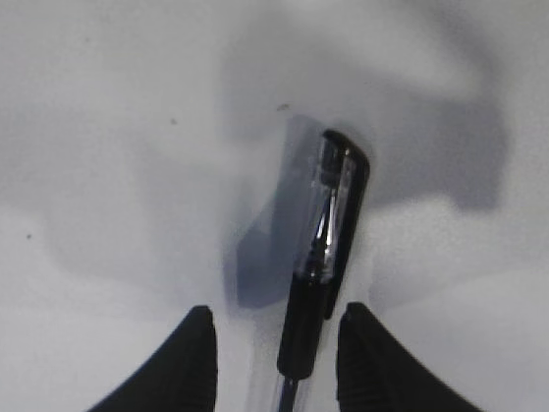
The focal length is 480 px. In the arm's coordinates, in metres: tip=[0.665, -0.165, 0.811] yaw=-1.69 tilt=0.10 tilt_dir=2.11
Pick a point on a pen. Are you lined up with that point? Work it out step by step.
Pen: pixel (341, 172)
Where the gripper would land: (276, 288)
Offset right in the picture: about 0.016 m
Offset up in the picture: about 0.036 m
Picture right, in the arm's axes = (cos(yaw), sin(yaw)) = (cos(-1.69), sin(-1.69)) = (-0.119, -0.993)
Picture up, in the arm's axes = (-sin(yaw), cos(yaw)) = (0.993, -0.119)
Move = offset right * picture right + offset up * picture up = 0.016 * (-0.119, -0.993) + 0.036 * (0.993, -0.119) = (0.034, -0.020) m
New position = tip + move = (0.665, -0.165) + (0.034, -0.020) = (0.699, -0.185) m
Length of the move = sqrt(0.034^2 + (-0.020)^2) = 0.039 m
Lined up (within 0.02 m)? 0.039 >= 0.02, so no
